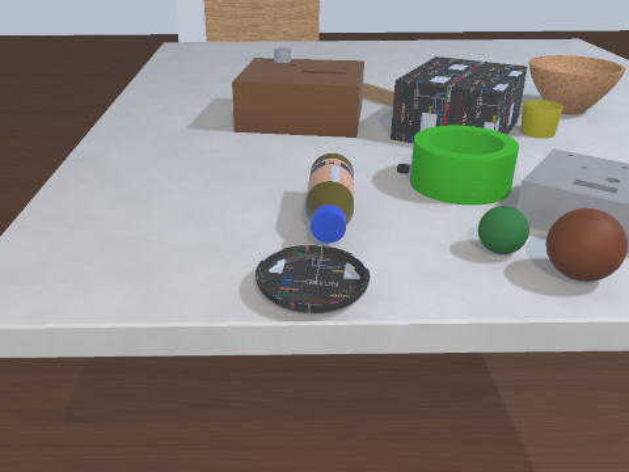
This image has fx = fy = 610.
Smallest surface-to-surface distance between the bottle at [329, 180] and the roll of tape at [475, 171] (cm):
6.7cm
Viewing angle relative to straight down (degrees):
62 deg
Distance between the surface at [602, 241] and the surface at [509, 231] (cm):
7.0cm
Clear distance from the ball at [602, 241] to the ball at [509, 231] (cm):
1.6cm
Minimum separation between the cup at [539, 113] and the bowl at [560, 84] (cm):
4.7cm
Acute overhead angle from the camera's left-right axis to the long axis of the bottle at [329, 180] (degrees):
87 deg
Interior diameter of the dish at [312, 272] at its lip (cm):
8.4cm
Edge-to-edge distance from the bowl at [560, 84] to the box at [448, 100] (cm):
4.2cm
